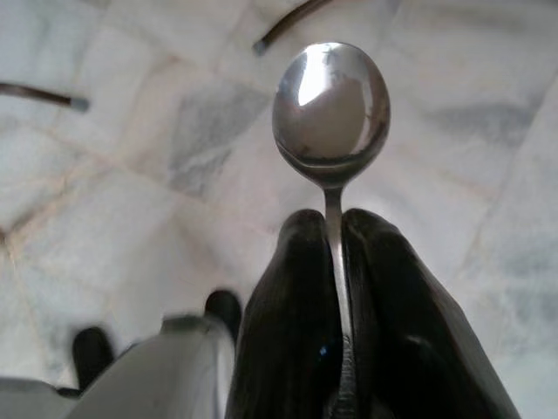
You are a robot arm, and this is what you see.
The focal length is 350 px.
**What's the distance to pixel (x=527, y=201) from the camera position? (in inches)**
About 25.5 inches from the camera.

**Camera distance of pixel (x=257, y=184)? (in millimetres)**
Around 676 millimetres.

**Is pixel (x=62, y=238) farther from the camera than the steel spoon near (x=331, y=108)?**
yep

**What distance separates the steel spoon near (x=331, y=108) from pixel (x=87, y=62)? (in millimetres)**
It's about 825 millimetres.

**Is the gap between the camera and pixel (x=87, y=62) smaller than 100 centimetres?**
yep

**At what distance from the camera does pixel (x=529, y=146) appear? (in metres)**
0.667 metres from the camera.

